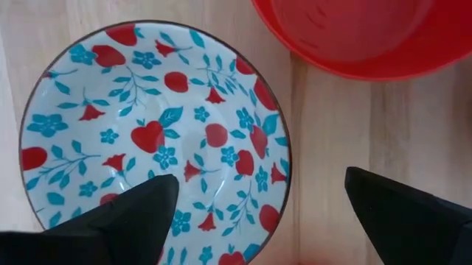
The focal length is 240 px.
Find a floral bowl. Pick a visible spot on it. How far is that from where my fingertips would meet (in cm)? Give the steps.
Where the fingertips would meet: pixel (260, 176), depth ~ 11.0 cm
Floral bowl: pixel (151, 143), depth ~ 14.6 cm
Ahead = object depth - fingertip depth = 14.6 - 11.0 = 3.6 cm
Right of the fingertips ~ -6.3 cm
Down from the fingertips ~ -1.4 cm
Distance = sqrt(ahead**2 + right**2 + down**2) = sqrt(3.6**2 + (-6.3)**2 + (-1.4)**2) = 7.4 cm
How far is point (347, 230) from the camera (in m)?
0.153
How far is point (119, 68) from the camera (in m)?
0.114
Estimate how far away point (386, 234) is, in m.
0.081
